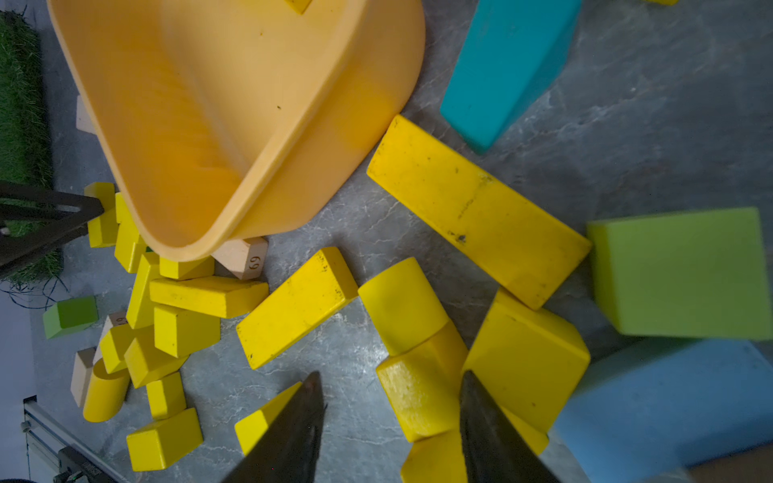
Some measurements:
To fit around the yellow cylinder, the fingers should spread 28 millimeters.
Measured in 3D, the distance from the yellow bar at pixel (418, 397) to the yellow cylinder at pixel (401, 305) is 33 millimeters.
